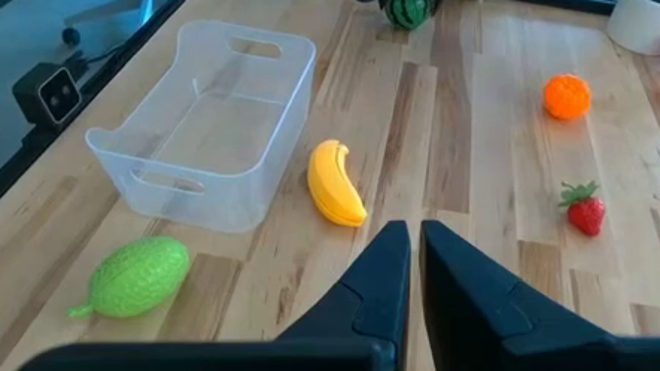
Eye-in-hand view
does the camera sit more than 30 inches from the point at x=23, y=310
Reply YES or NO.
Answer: NO
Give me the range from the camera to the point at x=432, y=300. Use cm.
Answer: 9.0
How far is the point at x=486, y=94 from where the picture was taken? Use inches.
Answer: 22.0
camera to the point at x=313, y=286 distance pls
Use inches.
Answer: 15.3
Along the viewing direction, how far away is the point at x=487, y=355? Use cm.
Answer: 6.1
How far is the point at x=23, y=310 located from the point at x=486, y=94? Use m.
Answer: 0.490
